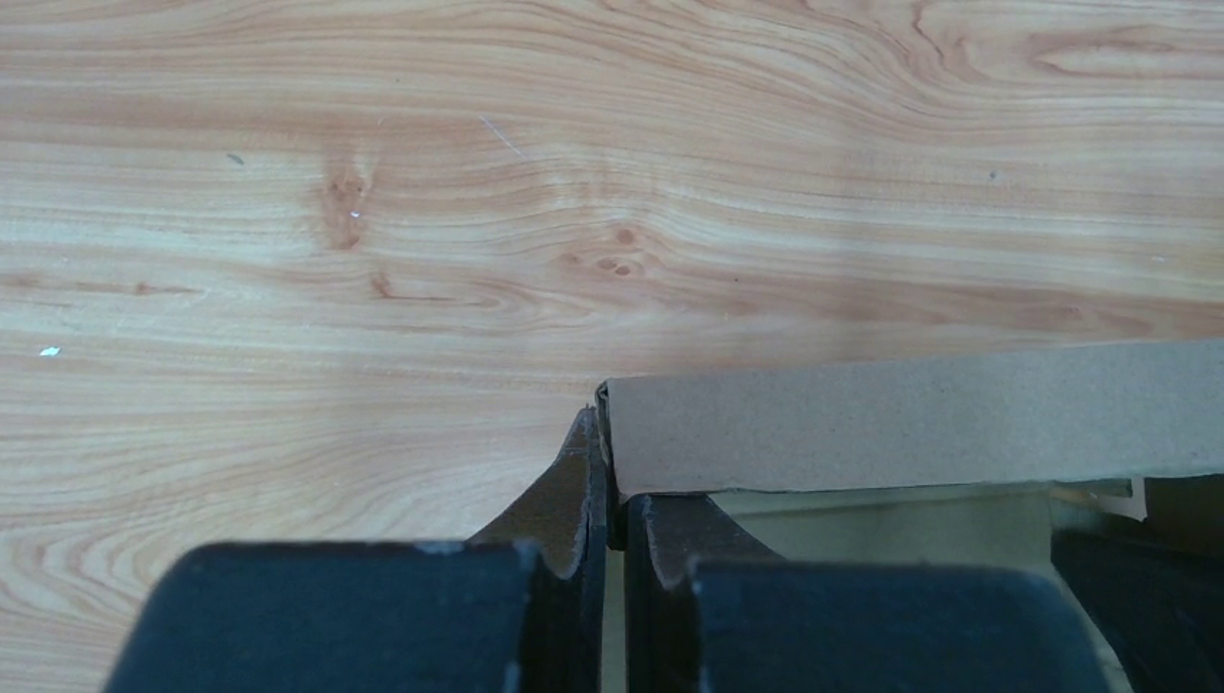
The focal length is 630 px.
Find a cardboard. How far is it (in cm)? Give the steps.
Location: (1090, 412)
Edge pixels: (911, 361), (917, 485)
Size in the image = √((917 - 911)² + (485 - 361)²) = 124 px
Actual size ≈ 2.0 cm
Distance = focal length × actual size / size in the image = 630 × 2.0 / 124 = 10.2 cm
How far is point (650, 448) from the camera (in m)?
0.101
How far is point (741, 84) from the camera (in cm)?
21.1
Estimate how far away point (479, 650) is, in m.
0.030
